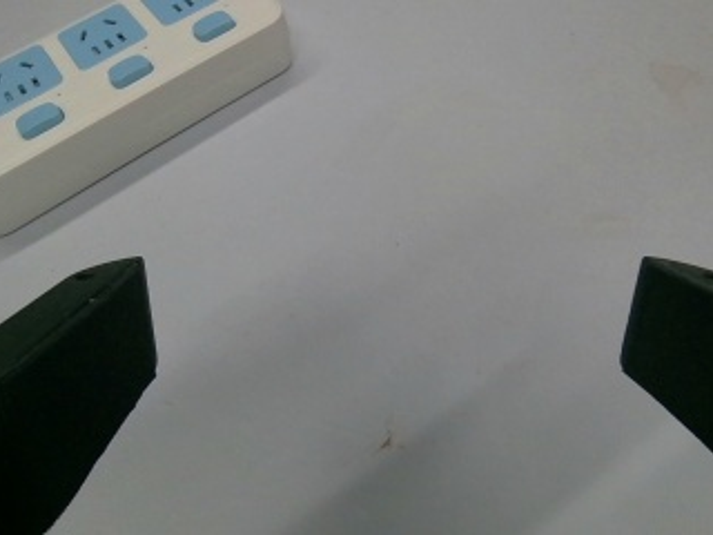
The spot at pixel <547, 239> or the spot at pixel <284, 516>: which one is nearer the camera? Answer in a sentence.
Answer: When the spot at pixel <547, 239> and the spot at pixel <284, 516> are compared by distance to the camera, the closer is the spot at pixel <284, 516>.
What's the z-distance of the spot at pixel <277, 279> from the camera (cm)? Roughly is fine. Answer in a sentence.
Answer: Relative to the camera, the spot at pixel <277, 279> sits at a depth of 19 centimetres.
Checking: how far is the spot at pixel <168, 230> from my camera right now (cm)? Roughly is fine. Answer in a sentence.
Answer: From the lens, the spot at pixel <168, 230> is about 20 centimetres away.
Would you say the spot at pixel <368, 489> is behind the spot at pixel <330, 261>, depth-wise, from the camera's view?
Answer: nope
